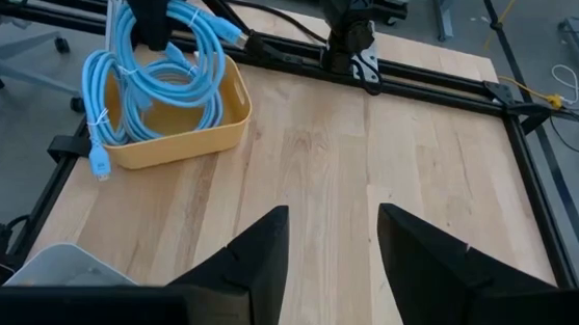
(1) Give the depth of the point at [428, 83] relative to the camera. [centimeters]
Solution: 67.0 centimetres
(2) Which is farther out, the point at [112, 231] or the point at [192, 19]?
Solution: the point at [112, 231]
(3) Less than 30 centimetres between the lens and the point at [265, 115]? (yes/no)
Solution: no
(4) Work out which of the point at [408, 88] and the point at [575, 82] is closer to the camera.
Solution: the point at [408, 88]
